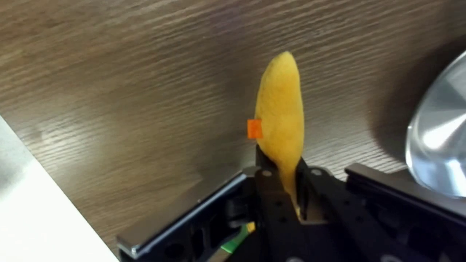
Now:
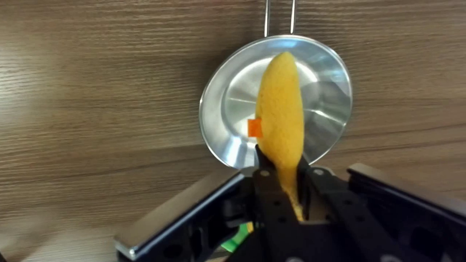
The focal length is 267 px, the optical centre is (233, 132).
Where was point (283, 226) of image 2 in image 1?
on the gripper
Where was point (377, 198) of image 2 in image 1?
on the gripper
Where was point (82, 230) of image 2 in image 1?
out of view
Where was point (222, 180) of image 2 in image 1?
on the gripper
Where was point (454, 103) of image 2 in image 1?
out of view
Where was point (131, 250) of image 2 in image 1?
on the gripper
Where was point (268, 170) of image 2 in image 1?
on the gripper
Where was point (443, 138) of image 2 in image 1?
out of view
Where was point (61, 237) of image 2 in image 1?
out of view
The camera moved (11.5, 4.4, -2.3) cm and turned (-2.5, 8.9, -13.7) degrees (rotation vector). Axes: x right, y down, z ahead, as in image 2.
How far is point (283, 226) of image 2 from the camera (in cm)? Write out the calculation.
Same point in image 1: it moves with the camera, so can't triangulate
Depth ≈ 8.5 cm
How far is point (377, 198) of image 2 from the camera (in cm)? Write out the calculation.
Same point in image 1: it moves with the camera, so can't triangulate
Depth ≈ 11.0 cm
